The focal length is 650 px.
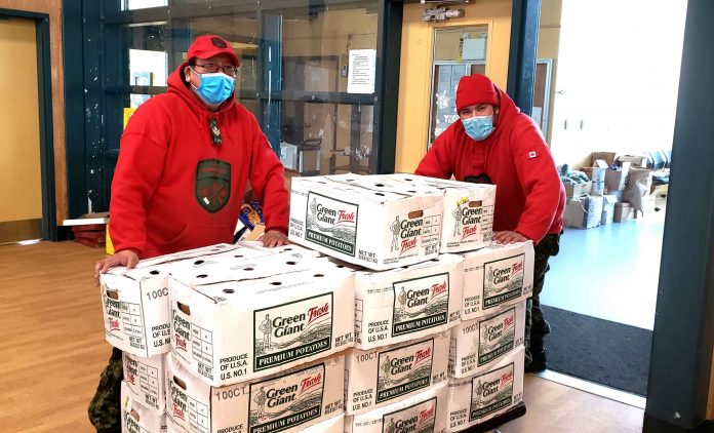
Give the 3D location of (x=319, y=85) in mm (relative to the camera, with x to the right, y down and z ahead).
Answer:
(-255, -892, 4402)

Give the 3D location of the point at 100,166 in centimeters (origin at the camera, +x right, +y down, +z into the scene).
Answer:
(-258, -50, 648)

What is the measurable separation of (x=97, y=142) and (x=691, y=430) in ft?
18.7

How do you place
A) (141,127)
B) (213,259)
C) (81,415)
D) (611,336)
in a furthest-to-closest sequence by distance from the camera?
(611,336)
(81,415)
(141,127)
(213,259)

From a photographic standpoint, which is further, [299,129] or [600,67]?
[600,67]

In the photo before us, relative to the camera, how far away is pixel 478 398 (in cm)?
219

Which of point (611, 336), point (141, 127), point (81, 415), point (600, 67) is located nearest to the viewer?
point (141, 127)

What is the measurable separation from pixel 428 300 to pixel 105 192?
5432 mm

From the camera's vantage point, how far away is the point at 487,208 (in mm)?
2178

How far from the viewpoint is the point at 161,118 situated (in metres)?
2.28

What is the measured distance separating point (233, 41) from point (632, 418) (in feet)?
12.3

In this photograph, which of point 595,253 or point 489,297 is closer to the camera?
point 489,297

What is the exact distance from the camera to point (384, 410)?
1871 mm

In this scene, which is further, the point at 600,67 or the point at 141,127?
the point at 600,67

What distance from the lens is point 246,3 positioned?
4.80 m

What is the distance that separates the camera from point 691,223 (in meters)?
2.62

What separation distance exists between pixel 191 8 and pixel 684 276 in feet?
13.9

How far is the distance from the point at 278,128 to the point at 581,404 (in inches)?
109

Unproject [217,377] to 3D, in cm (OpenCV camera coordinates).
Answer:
(-32, 36, 146)

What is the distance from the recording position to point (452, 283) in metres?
1.97

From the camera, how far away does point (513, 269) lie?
223cm

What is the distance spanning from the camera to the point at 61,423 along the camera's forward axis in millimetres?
2707

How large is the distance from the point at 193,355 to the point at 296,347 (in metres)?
0.25
